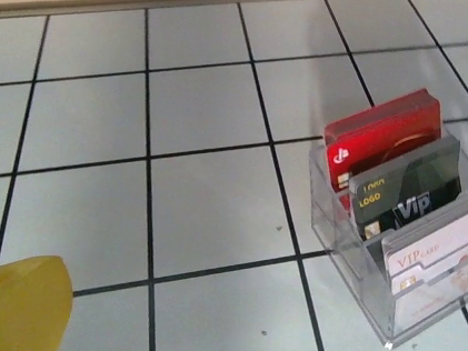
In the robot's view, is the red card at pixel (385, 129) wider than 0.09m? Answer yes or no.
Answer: no
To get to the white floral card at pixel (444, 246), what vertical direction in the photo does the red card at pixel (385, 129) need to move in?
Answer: down
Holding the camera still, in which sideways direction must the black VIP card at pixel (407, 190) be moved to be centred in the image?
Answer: left
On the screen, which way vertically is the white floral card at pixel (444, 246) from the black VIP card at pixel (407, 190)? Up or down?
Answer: down
